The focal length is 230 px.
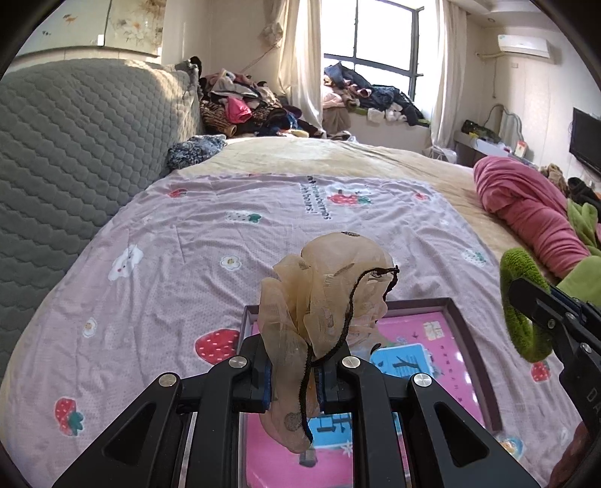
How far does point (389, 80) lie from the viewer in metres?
2.36

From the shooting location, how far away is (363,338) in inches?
4.27

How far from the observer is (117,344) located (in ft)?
0.77

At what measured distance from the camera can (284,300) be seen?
0.294ft

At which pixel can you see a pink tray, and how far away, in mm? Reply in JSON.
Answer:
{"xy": [443, 360], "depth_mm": 248}

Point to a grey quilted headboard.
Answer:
(75, 149)

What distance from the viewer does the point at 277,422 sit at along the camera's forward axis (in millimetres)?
80

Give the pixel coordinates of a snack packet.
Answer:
[511, 446]

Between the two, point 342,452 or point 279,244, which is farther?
point 279,244

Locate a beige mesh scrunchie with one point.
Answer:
(326,300)

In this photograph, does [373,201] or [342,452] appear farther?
[373,201]

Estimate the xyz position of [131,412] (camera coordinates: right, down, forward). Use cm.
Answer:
(-5.0, 4.7, 4.4)

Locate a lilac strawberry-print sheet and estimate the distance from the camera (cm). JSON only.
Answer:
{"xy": [262, 225], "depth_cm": 46.7}

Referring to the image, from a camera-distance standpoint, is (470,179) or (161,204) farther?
(470,179)

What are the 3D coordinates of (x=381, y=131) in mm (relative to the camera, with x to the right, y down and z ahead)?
(979, -1458, 2277)

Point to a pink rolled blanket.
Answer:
(526, 210)

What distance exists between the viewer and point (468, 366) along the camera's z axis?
9.08 inches

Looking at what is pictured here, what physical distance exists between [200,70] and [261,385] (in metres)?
1.97

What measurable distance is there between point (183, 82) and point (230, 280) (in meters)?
1.35

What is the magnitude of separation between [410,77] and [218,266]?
3681 millimetres

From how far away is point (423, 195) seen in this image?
67.4cm

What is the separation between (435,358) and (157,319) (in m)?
0.39

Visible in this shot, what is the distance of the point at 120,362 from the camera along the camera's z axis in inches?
8.55
